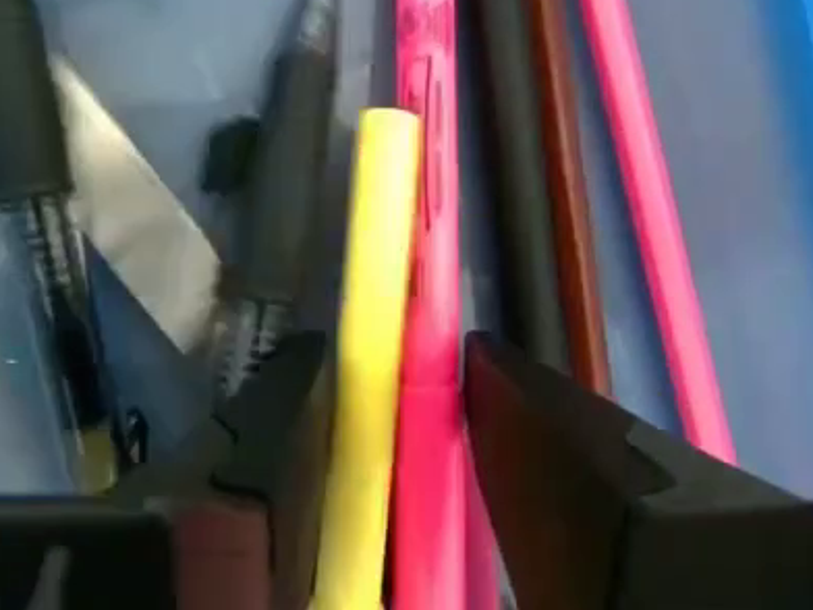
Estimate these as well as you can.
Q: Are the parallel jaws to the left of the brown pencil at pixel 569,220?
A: yes
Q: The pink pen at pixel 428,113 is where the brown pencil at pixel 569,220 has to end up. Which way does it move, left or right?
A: left
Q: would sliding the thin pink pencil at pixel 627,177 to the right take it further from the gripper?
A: yes
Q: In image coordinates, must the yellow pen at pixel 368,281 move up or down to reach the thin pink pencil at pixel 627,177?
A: up
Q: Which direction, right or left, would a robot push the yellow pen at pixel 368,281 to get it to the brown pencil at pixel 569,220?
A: right
